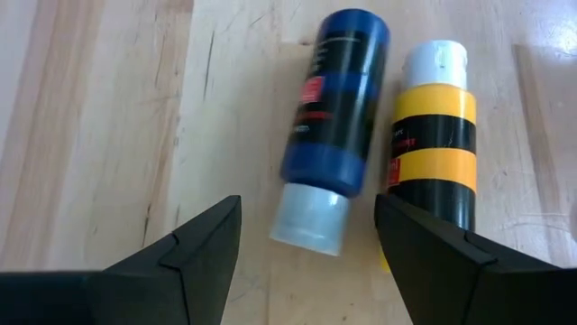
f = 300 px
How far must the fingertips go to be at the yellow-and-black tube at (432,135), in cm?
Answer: 5.3 cm
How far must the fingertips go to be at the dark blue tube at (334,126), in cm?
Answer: 3.2 cm
